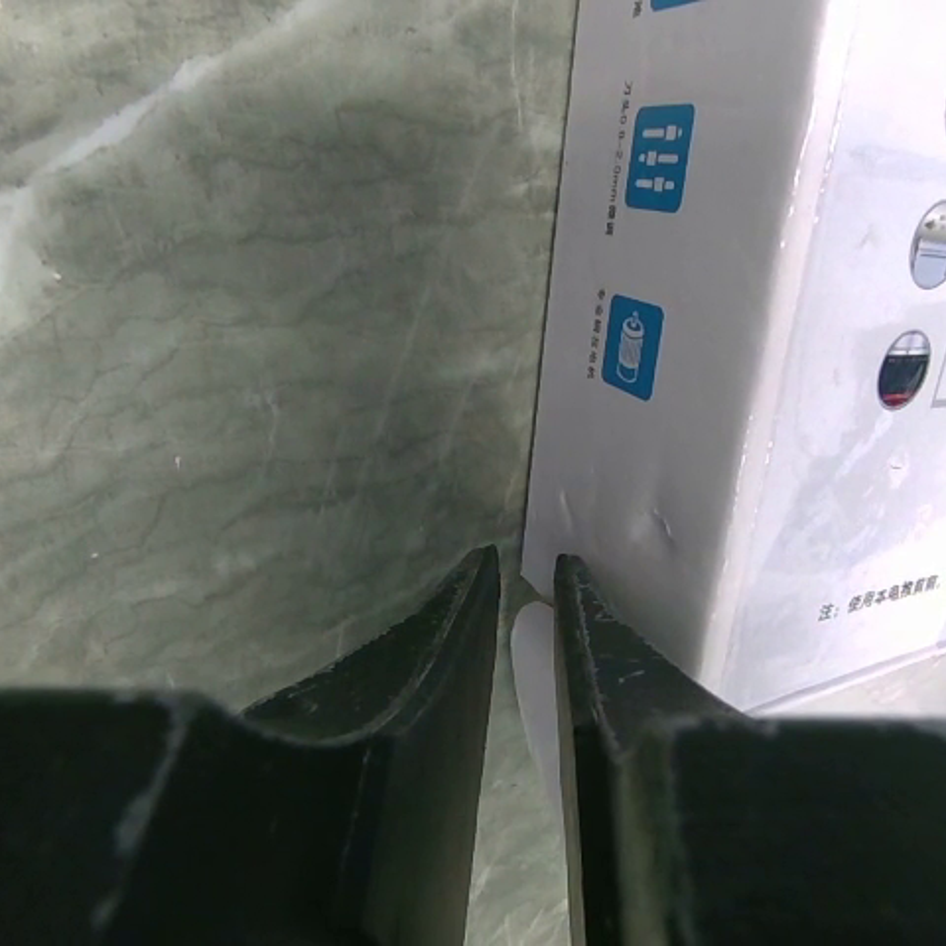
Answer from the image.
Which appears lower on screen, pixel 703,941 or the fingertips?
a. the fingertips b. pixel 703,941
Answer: b
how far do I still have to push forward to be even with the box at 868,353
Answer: 0.009 m
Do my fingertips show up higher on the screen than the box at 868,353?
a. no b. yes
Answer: a
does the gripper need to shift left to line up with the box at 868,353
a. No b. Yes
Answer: a
